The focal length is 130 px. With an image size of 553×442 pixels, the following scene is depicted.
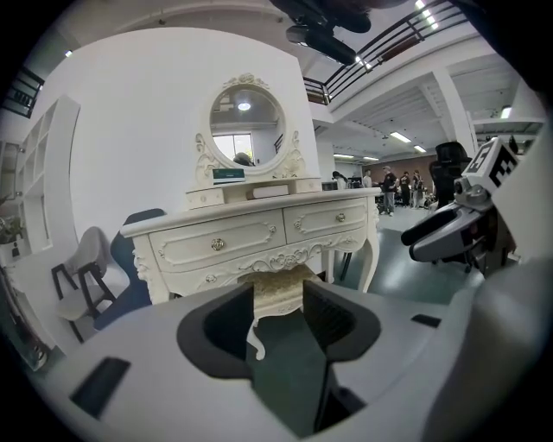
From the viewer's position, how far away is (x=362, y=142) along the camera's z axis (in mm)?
3459

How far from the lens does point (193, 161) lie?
1.861 feet

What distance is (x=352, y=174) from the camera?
167.12 inches

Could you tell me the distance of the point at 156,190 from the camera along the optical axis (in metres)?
0.527

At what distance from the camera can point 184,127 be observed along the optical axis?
51.3 cm

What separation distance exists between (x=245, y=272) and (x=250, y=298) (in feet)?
0.972

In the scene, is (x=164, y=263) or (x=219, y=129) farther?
(x=219, y=129)

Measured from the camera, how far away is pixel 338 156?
3979 mm

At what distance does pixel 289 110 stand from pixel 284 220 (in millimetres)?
760

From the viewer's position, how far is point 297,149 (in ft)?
2.391

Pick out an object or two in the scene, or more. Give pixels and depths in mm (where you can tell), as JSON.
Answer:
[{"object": "round mirror", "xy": [246, 125]}, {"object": "cream table", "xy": [260, 234], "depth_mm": 371}]

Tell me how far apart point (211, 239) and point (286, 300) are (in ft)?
1.102

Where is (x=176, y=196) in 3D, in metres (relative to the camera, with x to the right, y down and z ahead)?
(-0.514, -0.132, 0.570)

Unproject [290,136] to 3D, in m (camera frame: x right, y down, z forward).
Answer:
(0.084, -0.514, 0.701)

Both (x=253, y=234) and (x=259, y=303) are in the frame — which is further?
(x=259, y=303)

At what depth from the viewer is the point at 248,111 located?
0.622m

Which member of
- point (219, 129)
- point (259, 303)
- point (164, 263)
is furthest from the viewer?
point (219, 129)

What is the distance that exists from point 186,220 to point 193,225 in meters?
0.024
